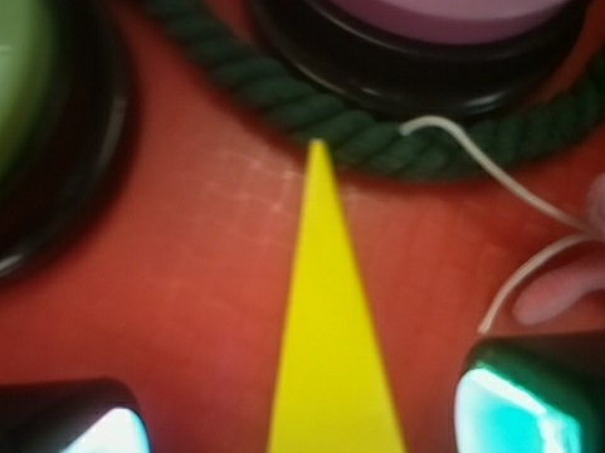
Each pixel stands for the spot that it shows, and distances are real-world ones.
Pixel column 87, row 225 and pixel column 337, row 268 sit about 6.4 cm from each other.
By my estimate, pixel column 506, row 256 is 9.8 cm from the camera.
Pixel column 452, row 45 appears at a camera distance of 8.0 cm.
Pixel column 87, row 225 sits 9.7 cm from the camera.
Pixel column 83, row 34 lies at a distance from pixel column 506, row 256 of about 10.6 cm.
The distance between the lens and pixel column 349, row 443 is 6.2 cm.
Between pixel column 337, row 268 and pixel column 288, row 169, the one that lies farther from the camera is pixel column 288, row 169.
